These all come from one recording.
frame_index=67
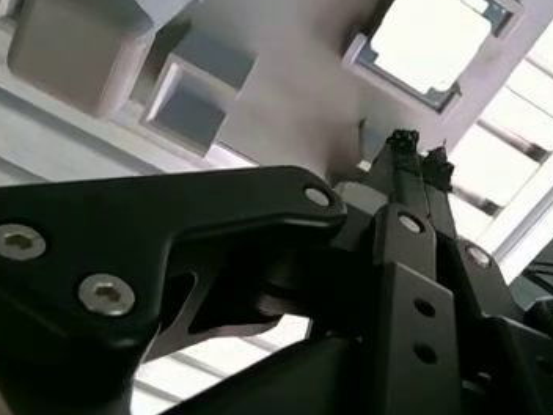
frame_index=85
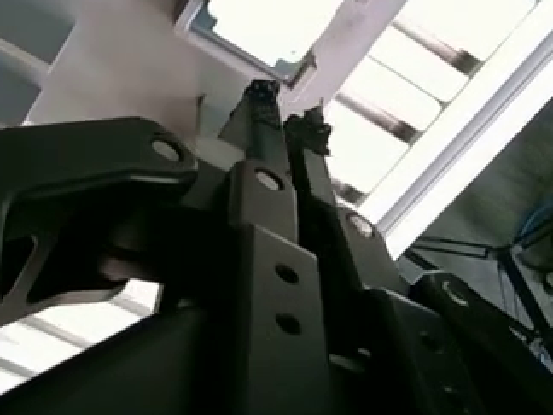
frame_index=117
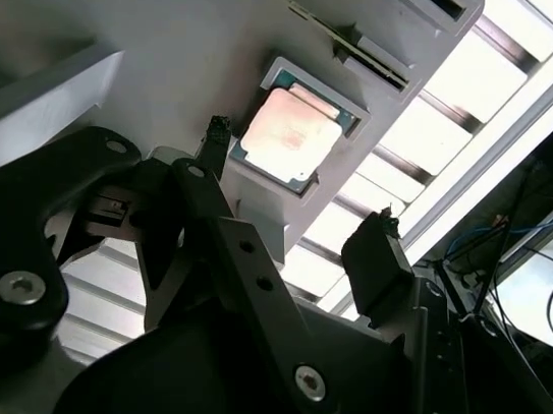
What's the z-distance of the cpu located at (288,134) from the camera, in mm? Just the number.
212

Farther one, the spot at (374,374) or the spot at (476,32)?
spot at (476,32)

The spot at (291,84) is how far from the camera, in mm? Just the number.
202

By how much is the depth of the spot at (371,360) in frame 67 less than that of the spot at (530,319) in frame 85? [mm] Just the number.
1088

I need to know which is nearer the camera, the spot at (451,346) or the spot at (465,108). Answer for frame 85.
spot at (451,346)

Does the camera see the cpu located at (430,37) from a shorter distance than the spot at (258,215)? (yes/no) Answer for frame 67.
no

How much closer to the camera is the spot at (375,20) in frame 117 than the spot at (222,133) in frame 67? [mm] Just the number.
131

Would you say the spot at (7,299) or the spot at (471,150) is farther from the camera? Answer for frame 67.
spot at (471,150)

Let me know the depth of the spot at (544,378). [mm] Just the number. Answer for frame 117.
1593

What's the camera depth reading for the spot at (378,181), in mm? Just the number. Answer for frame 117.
252

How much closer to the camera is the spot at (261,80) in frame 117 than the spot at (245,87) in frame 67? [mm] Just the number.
100

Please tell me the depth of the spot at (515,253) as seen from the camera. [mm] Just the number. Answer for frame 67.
347

